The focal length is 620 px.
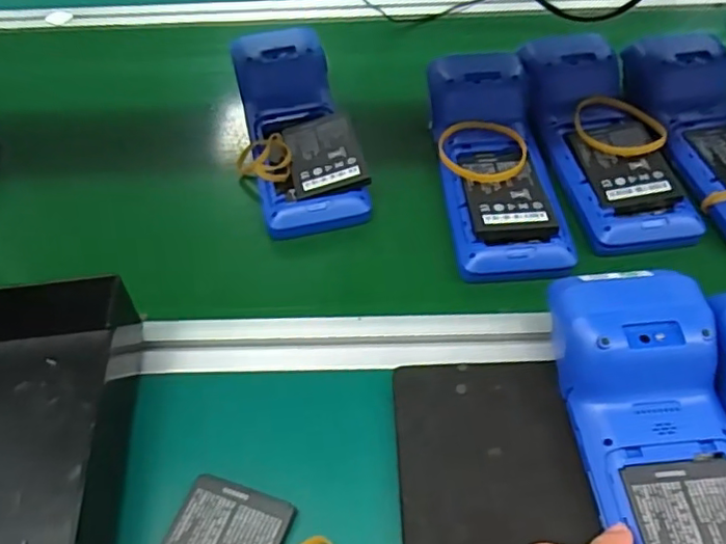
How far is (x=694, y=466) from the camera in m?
0.309

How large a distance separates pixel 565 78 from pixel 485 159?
0.106 meters

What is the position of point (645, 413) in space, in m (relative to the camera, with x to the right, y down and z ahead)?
(0.147, 0.074, 0.323)

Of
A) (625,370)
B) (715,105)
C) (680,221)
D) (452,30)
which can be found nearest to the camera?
(625,370)

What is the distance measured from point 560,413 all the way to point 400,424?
0.091 metres

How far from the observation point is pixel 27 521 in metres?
0.330

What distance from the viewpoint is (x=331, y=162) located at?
0.483 m

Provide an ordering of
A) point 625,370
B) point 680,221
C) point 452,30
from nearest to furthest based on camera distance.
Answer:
point 625,370 → point 680,221 → point 452,30

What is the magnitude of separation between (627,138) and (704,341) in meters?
0.218

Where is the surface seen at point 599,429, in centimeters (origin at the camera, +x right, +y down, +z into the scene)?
(12.4, 8.2, 32.4)

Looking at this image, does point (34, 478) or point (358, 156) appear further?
point (358, 156)

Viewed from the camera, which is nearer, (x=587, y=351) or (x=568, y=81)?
(x=587, y=351)

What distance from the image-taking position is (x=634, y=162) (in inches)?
18.56

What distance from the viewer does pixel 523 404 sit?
14.08 inches

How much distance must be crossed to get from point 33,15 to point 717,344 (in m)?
0.749

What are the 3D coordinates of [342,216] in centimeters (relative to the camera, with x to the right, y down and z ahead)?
(-1.6, -4.1, 46.1)

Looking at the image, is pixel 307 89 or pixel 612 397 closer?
pixel 612 397

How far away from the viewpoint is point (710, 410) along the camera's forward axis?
327 millimetres

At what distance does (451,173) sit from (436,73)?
4.23 inches

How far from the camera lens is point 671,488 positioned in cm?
30.3

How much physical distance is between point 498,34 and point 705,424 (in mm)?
471

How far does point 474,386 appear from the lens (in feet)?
1.198

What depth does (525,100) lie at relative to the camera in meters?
0.514
